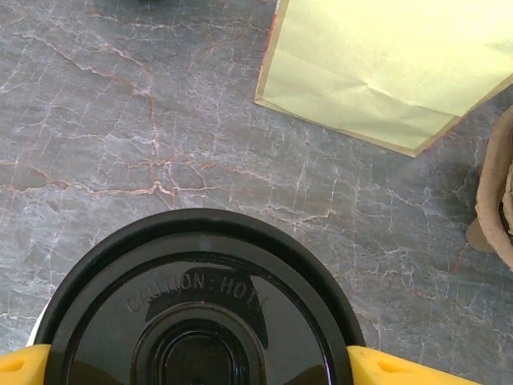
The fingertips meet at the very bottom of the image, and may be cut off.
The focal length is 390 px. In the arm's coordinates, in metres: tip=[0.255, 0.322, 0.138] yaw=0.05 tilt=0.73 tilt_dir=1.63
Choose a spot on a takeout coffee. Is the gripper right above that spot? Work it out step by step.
Takeout coffee: at (196, 315)
Going straight down, the gripper lands at: (203, 367)
Gap right in the image ≈ -0.001 m
Gap up in the image ≈ 0.012 m
Image right, in the arm's axes = (cos(yaw), sin(yaw)) = (cos(0.05), sin(0.05)) = (0.999, 0.050)
Image up, in the arm's axes = (-sin(yaw), cos(yaw)) = (-0.050, 0.999)
Move = gap right × image right + gap up × image up = -0.001 × (0.999, 0.050) + 0.012 × (-0.050, 0.999) = (-0.002, 0.012) m
Target = tip + move = (0.255, 0.322) + (-0.002, 0.012) = (0.253, 0.334) m
Length of the move = √((-0.002)² + 0.012²) = 0.012 m
Lined up (within 0.02 m)? 0.012 < 0.02, so yes
